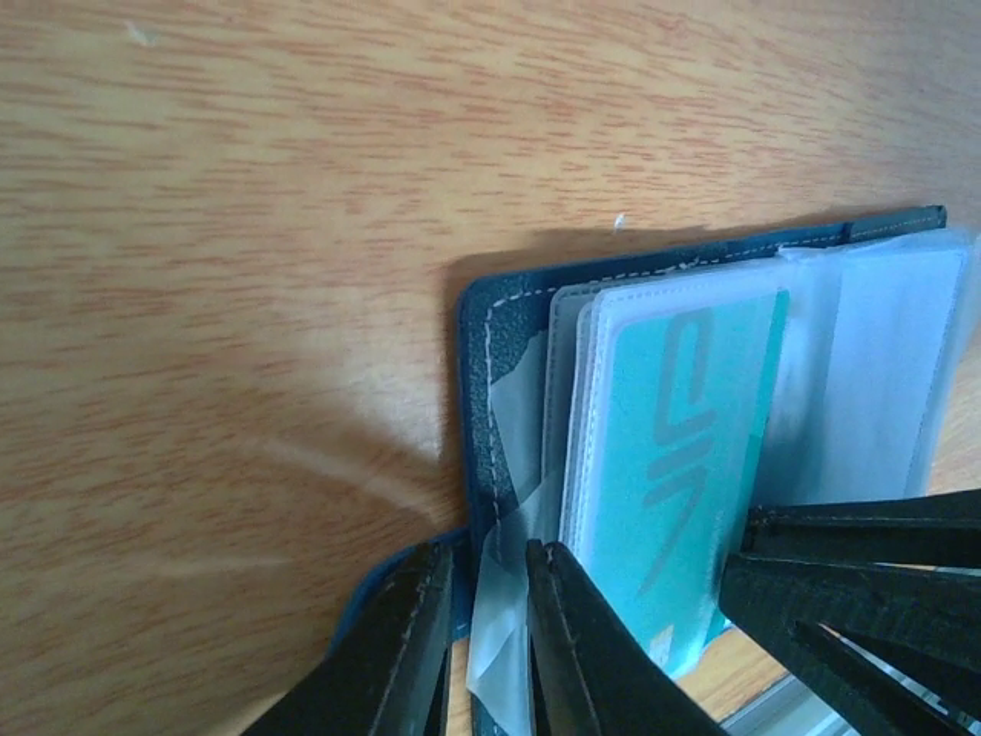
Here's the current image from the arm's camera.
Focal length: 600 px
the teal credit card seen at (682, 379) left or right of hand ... right
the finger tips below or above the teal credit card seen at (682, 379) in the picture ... below
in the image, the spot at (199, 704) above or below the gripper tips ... below
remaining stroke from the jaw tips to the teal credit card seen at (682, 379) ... 0.02 meters
